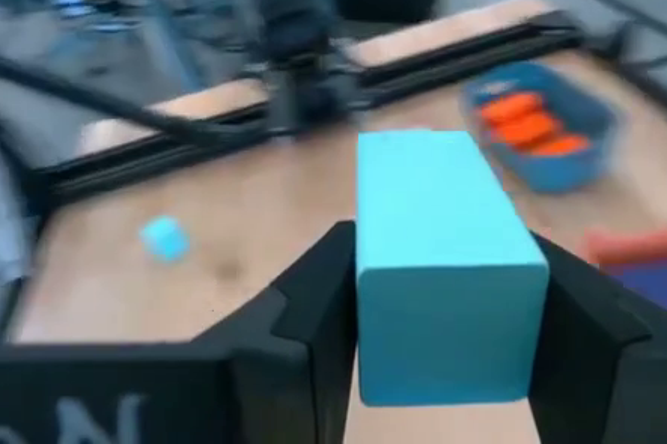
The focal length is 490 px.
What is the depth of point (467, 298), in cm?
8.0
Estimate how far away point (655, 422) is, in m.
0.056
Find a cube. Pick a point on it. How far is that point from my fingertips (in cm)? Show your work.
Where the fingertips would meet: pixel (427, 252), depth ≈ 10.9 cm
Cube: pixel (450, 262), depth ≈ 7.8 cm
Ahead = object depth − fingertip depth = 7.8 − 10.9 = -3.1 cm
Right of the fingertips ≈ 0.1 cm
Down from the fingertips ≈ -0.4 cm
Straight-line distance = √(ahead² + right² + down²) = √((-3.1)² + 0.1² + (-0.4)²) = 3.1 cm
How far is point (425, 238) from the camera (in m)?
0.084
